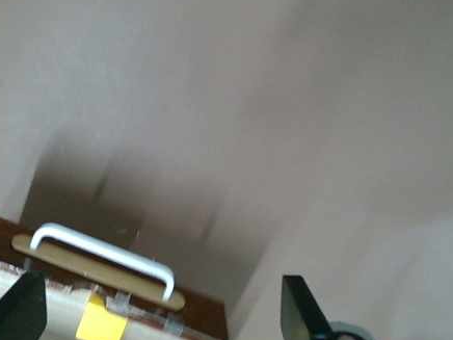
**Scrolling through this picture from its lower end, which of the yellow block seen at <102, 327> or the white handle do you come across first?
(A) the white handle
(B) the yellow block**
B

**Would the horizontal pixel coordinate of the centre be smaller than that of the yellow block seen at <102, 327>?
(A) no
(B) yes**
A

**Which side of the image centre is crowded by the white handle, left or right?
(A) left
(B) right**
A

